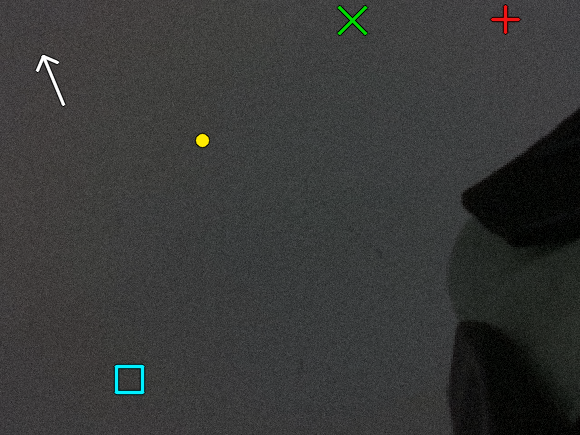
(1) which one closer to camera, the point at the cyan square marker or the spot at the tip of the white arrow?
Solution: The spot at the tip of the white arrow
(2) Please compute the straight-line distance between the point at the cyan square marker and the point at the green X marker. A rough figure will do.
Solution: Around 381 millimeters
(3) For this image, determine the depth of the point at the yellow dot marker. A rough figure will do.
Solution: Around 478 millimeters
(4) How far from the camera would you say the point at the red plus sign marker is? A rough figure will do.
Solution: Around 501 millimeters
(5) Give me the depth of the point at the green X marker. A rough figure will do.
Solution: Around 479 millimeters
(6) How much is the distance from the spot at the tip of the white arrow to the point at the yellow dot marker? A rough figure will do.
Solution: Around 138 millimeters
